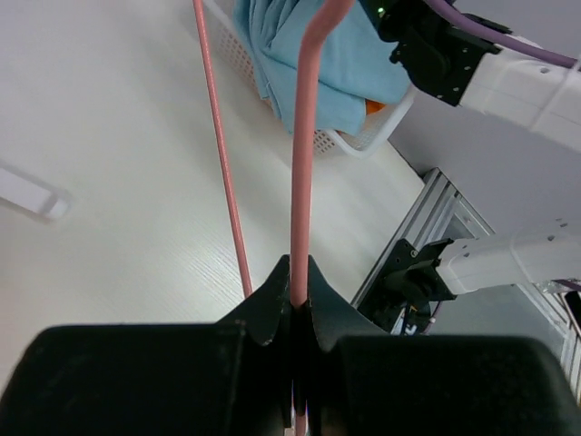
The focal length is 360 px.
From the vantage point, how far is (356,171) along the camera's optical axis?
66.5 centimetres

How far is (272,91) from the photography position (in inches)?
18.38

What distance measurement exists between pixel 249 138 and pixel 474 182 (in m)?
0.492

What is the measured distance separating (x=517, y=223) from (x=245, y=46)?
663 millimetres

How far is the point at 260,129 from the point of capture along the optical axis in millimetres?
588

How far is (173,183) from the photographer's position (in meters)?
0.497

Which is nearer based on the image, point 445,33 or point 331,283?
point 445,33

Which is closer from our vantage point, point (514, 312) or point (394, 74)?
point (394, 74)

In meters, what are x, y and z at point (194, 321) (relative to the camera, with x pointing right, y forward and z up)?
(-0.131, 0.462, -0.134)

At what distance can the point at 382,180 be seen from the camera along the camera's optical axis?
0.691 meters

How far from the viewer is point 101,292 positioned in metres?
0.421

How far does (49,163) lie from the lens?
1.413 ft

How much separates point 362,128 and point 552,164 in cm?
35.0

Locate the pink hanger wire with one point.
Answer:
[304,163]

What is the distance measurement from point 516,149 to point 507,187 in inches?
3.71

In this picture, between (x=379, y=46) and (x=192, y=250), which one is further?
(x=379, y=46)

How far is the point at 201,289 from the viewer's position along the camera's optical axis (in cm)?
47.7

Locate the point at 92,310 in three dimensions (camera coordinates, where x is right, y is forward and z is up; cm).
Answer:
(-23.8, 41.2, -10.7)
